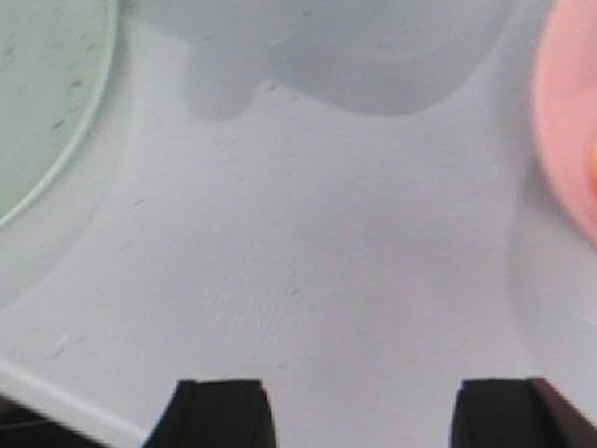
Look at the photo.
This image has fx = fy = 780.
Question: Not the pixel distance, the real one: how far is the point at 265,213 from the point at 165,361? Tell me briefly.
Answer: Best guess: 0.067 metres.

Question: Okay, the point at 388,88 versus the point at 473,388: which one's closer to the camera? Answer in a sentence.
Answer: The closer one is the point at 473,388.

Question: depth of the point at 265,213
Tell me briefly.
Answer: 0.301 metres or so.

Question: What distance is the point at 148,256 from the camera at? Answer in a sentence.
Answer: It's roughly 0.303 metres from the lens.

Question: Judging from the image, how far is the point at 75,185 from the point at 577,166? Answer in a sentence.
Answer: It's about 0.189 metres.

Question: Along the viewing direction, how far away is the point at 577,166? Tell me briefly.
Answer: Somewhere near 0.271 metres.

